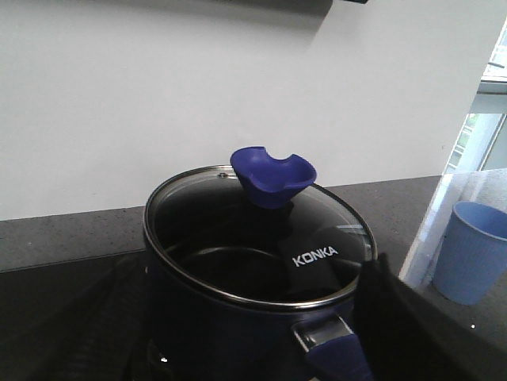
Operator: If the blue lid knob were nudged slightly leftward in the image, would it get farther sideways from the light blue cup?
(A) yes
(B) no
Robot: (A)
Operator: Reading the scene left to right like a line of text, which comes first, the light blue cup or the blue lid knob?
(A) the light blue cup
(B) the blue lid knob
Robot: (B)
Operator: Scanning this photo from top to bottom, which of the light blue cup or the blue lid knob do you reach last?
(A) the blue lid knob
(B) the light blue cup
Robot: (B)
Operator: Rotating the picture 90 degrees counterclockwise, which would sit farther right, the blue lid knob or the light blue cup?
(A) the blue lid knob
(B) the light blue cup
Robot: (B)
